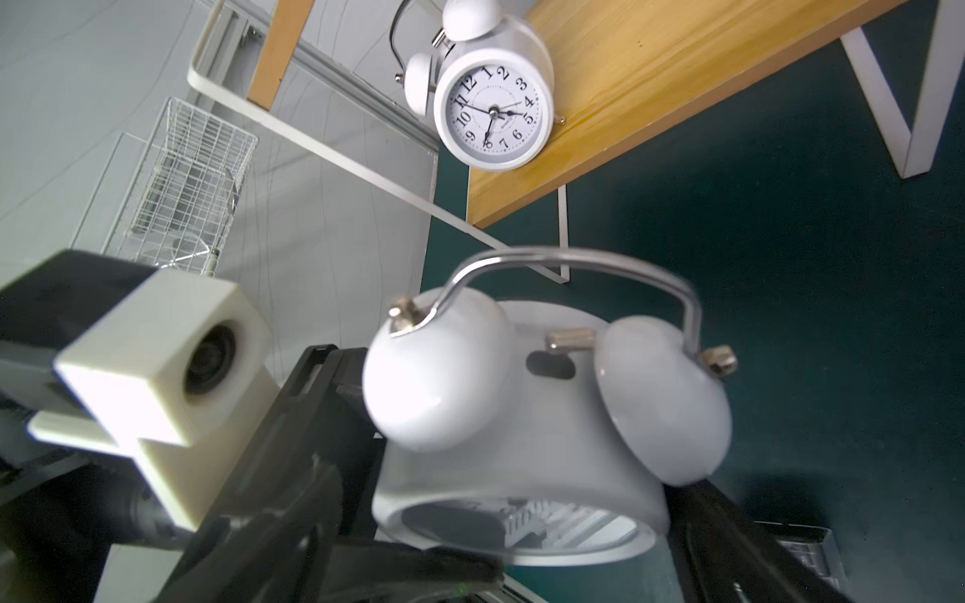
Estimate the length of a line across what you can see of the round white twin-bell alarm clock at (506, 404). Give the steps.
Real span ≈ 7.9 cm
Edges: (363, 396), (730, 417)
Span in the image = √((730 - 363)² + (417 - 396)²) = 368 px
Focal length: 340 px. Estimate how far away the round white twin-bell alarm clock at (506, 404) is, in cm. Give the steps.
Distance from the camera = focal length · real span / span in the image = 340 · 7.9 / 368 = 7.3 cm
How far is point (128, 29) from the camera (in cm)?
48.0
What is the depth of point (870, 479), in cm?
21.2
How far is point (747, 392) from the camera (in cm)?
26.8
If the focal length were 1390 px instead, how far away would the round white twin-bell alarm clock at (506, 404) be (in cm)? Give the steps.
Distance from the camera = focal length · real span / span in the image = 1390 · 7.9 / 368 = 29.8 cm
